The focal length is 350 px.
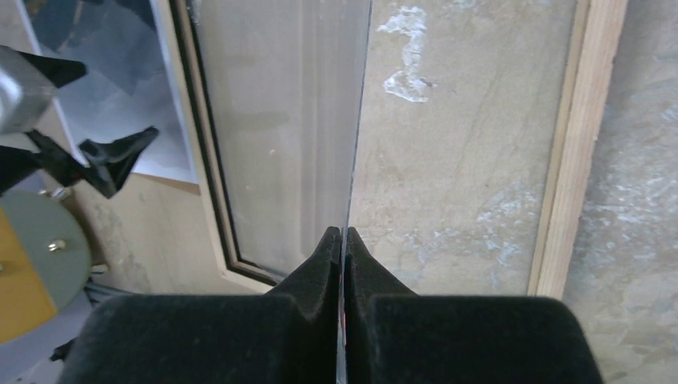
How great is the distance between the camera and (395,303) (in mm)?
34

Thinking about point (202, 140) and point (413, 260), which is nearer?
point (413, 260)

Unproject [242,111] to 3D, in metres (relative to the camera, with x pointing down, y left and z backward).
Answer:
(-0.080, 0.095, -0.322)

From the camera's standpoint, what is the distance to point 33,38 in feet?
1.556

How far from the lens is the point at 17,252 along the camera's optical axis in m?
0.527

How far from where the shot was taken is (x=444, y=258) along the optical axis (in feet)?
0.881

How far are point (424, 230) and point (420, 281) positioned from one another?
4.8 cm

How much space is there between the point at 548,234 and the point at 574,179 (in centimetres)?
4.0

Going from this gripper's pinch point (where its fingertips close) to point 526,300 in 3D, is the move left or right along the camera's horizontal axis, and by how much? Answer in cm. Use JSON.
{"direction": "right", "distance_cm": 1.9}

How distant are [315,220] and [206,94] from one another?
6.45 inches

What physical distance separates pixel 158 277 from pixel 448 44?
53.4cm

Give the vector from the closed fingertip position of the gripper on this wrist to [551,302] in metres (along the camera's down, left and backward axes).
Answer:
(-0.005, -0.022, 0.116)

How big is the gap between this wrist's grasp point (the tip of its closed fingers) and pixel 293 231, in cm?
20.2

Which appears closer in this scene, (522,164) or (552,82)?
(552,82)

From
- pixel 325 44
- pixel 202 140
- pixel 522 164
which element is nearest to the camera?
pixel 522 164

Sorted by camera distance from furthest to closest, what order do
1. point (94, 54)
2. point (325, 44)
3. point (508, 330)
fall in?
point (94, 54), point (325, 44), point (508, 330)

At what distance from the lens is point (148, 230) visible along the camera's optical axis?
19.93 inches

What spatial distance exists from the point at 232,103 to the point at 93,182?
0.144 meters

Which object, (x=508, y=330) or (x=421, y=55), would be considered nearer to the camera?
(x=508, y=330)

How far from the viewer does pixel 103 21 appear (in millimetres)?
376

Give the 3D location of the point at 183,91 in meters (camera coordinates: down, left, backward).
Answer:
(-0.108, 0.164, -0.350)

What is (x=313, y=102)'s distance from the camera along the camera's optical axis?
27.8 cm

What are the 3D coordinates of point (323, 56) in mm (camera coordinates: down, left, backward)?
(-106, 16, -259)

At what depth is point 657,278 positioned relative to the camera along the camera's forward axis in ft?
0.659

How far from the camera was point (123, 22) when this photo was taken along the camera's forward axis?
359mm

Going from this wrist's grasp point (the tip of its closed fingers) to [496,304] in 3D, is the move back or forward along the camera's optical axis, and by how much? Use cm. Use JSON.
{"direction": "back", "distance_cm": 11.6}

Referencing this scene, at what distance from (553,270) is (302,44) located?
24.0 centimetres
